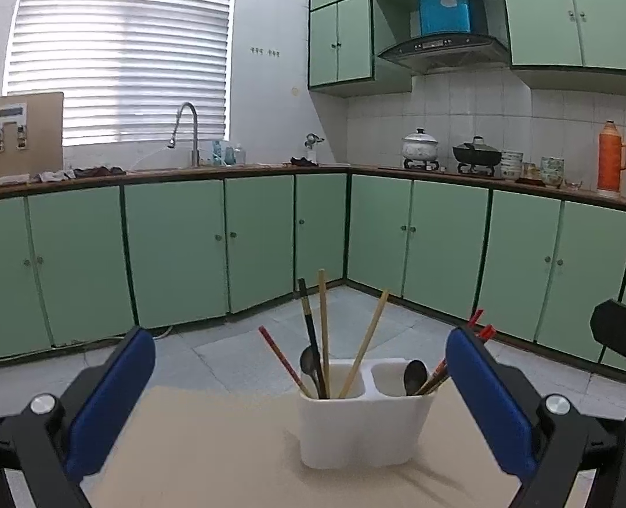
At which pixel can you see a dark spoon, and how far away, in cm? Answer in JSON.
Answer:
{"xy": [310, 365], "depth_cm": 39.0}

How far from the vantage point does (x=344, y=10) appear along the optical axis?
2073 millimetres

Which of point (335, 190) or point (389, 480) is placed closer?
point (389, 480)

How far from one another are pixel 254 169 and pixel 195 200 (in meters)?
0.374

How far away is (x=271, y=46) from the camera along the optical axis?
7.303 feet

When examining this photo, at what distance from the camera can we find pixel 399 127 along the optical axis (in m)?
2.497

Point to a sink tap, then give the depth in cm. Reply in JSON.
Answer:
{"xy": [195, 152], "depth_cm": 194.5}

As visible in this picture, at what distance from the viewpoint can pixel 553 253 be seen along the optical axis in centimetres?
133.8

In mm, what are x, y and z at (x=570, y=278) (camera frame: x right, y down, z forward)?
(1142, 128, 1290)

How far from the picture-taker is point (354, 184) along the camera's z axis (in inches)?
86.50

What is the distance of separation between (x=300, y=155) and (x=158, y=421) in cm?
238.6

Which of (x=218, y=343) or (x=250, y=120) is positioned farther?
(x=250, y=120)

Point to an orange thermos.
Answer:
(610, 155)

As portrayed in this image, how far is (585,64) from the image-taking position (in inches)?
42.68

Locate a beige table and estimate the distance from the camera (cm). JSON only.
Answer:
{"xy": [241, 500], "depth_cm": 32.4}

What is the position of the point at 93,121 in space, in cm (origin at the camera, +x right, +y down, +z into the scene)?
(-121.2, -71.8, 161.0)

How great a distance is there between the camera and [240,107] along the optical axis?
219.1 centimetres

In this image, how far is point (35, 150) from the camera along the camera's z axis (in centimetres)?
119.9

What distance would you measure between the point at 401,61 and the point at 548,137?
103.3 cm

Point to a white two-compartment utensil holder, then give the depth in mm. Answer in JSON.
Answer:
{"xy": [362, 425], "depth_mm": 361}

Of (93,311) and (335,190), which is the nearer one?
(93,311)

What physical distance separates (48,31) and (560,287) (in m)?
2.910
